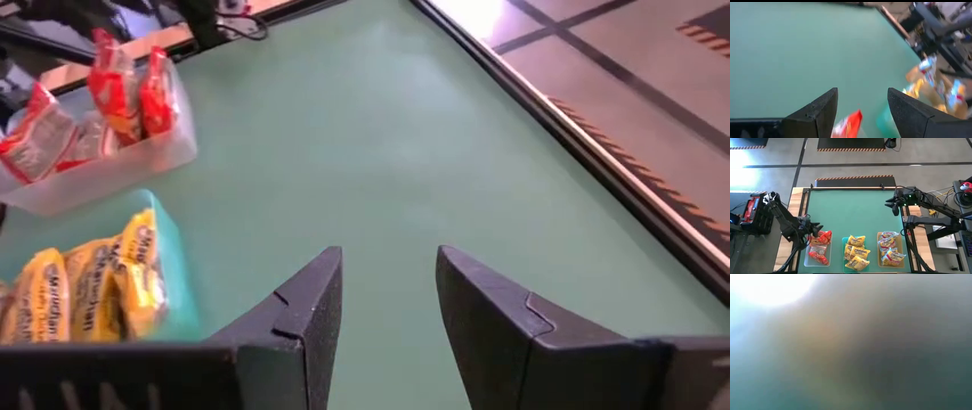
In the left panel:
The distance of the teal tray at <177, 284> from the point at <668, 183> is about 1732 mm.
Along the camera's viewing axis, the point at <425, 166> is 481 mm out.
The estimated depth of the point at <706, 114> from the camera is 1565 mm.
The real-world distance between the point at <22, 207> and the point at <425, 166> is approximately 559 mm.
